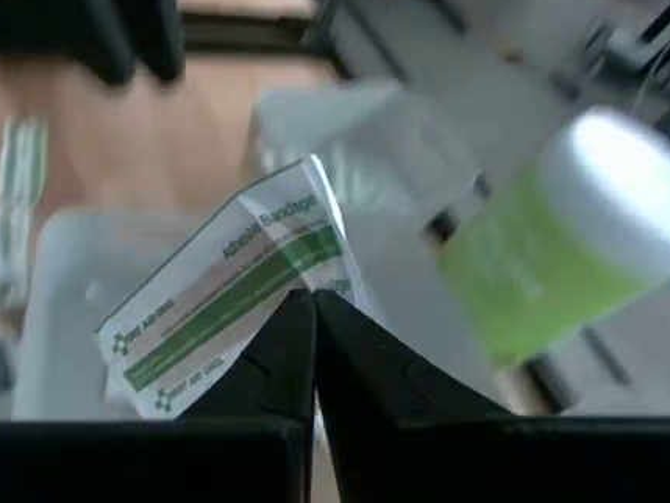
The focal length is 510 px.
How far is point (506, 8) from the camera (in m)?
3.361
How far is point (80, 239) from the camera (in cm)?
33.0
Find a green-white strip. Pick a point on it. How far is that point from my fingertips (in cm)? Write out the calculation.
Where the fingertips would meet: pixel (319, 307), depth ≈ 10.9 cm
Green-white strip: pixel (22, 172), depth ≈ 41.4 cm
Ahead = object depth − fingertip depth = 41.4 − 10.9 = 30.5 cm
Right of the fingertips ≈ -21.5 cm
Down from the fingertips ≈ -5.9 cm
Total distance = √(ahead² + right² + down²) = √(30.5² + (-21.5)² + (-5.9)²) = 37.8 cm
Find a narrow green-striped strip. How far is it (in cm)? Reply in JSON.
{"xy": [203, 324], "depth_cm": 12.7}
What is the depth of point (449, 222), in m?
0.522
